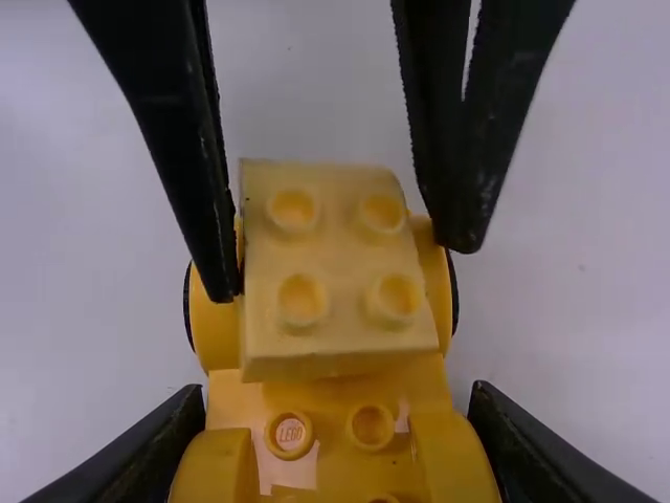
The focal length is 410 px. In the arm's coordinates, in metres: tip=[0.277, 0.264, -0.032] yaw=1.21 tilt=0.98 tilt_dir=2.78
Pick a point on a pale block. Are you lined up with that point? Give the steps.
Pale block: at (326, 257)
Where the gripper would land if it went straight down: (339, 407)
Error right in the picture ≈ -0.002 m
Error up in the picture ≈ 0.020 m
Picture right, in the arm's axes = (cos(yaw), sin(yaw)) = (cos(1.21), sin(1.21)) = (0.353, 0.936)
Picture up, in the arm's axes = (-sin(yaw), cos(yaw)) = (-0.936, 0.353)
Move = error right * picture right + error up * picture up = -0.002 * (0.353, 0.936) + 0.020 * (-0.936, 0.353) = (-0.019, 0.005) m
Target = tip + move = (0.277, 0.264) + (-0.019, 0.005) = (0.258, 0.269) m
Length of the move = sqrt((-0.019)^2 + 0.005^2) = 0.01965 m
Lined up (within 0.02 m)? 0.01965 < 0.02, so yes
